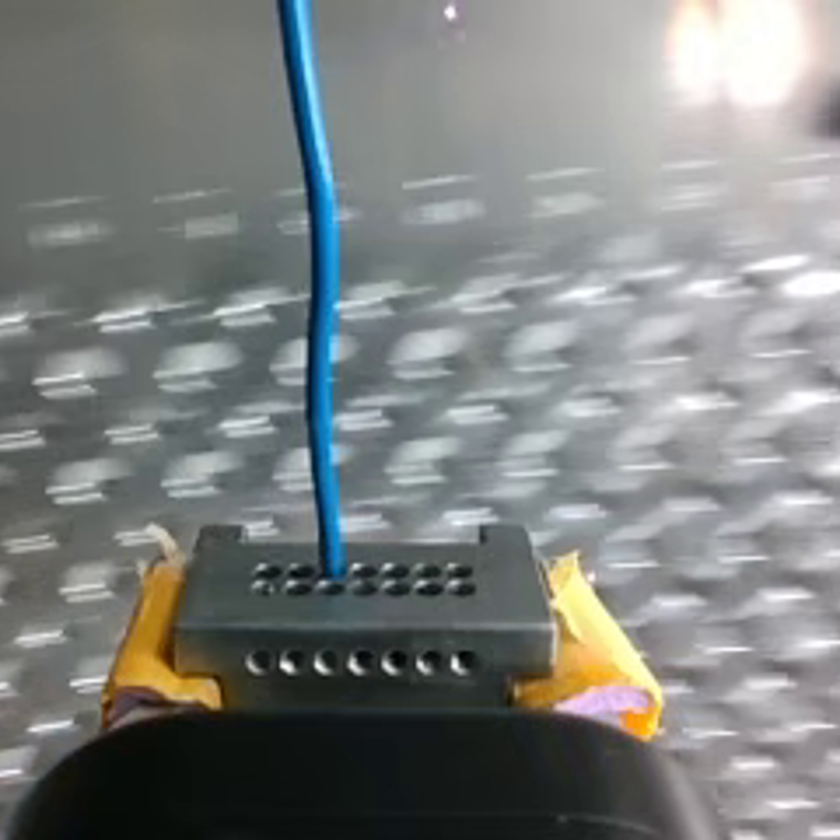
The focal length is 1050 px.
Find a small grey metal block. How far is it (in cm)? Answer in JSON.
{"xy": [414, 635], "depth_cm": 11.1}
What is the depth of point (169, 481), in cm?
18.8
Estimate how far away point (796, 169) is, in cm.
17.0
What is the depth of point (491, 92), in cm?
16.4
